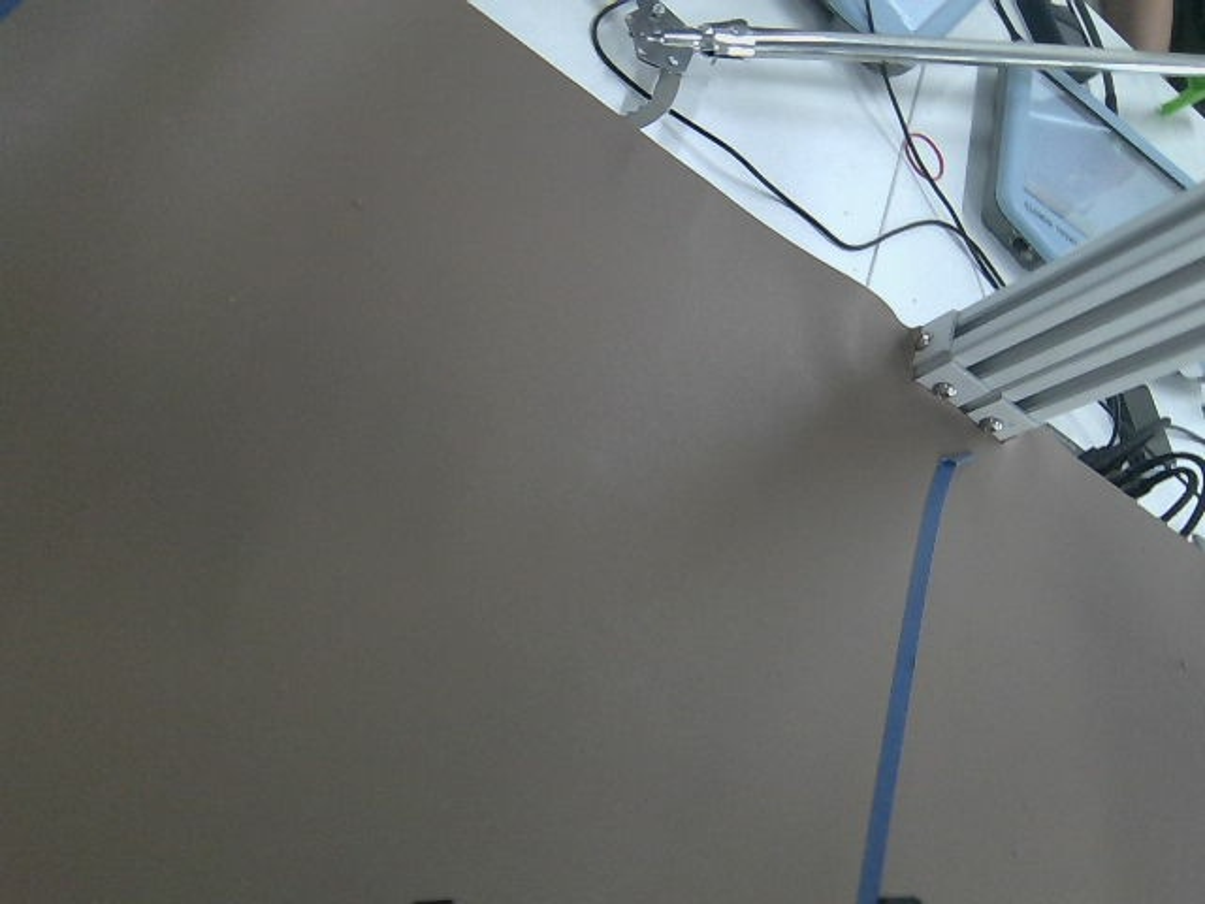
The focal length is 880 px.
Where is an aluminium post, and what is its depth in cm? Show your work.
Position in the image: (1055, 339)
Endpoints: (1051, 264), (1116, 392)
Apparent span = √((1116 - 1051)² + (392 - 264)²) = 144 px
True span ≈ 6.4 cm
Distance from the camera = focal length · true span / apparent span = 880 · 6.4 / 144 = 39.1 cm
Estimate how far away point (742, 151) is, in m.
0.582
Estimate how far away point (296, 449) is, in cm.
27.3
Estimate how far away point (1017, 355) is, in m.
0.389
